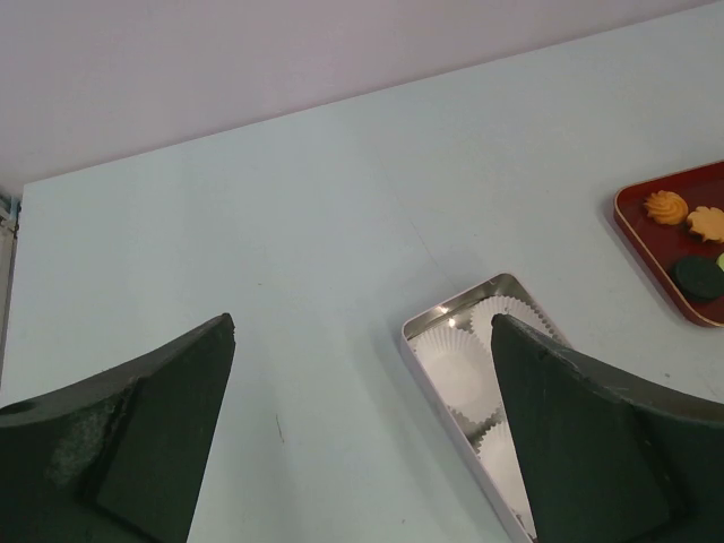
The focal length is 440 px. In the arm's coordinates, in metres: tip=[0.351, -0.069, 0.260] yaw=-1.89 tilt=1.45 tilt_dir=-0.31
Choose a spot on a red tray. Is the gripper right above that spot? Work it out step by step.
Red tray: at (660, 243)
Spot straight below the gripper: (386, 461)
Offset right in the image: about 0.281 m
Offset up in the image: about 0.196 m
Image right, in the arm's axes = (cos(yaw), sin(yaw)) = (cos(-1.89), sin(-1.89)) = (-0.314, -0.949)
Image up, in the arm's axes = (-sin(yaw), cos(yaw)) = (0.949, -0.314)
Move = offset right * image right + offset up * image up = 0.281 * (-0.314, -0.949) + 0.196 * (0.949, -0.314) = (0.098, -0.328) m
Goal = tip + move = (0.351, -0.069) + (0.098, -0.328) = (0.449, -0.397) m
Distance to move = sqrt(0.098^2 + (-0.328)^2) = 0.342 m
Lined up (within 0.02 m)? 0.342 >= 0.02, so no
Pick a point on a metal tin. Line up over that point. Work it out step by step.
Metal tin: at (454, 311)
Spot straight below the gripper: (386, 461)
Offset right in the image: about 0.064 m
Offset up in the image: about 0.117 m
Image right, in the arm's axes = (cos(yaw), sin(yaw)) = (cos(-1.89), sin(-1.89)) = (-0.314, -0.949)
Image up, in the arm's axes = (-sin(yaw), cos(yaw)) = (0.949, -0.314)
Move = offset right * image right + offset up * image up = 0.064 * (-0.314, -0.949) + 0.117 * (0.949, -0.314) = (0.091, -0.097) m
Goal = tip + move = (0.351, -0.069) + (0.091, -0.097) = (0.442, -0.166) m
Distance to move = sqrt(0.091^2 + (-0.097)^2) = 0.133 m
Lined up before moving (within 0.02 m)? 0.133 >= 0.02, so no
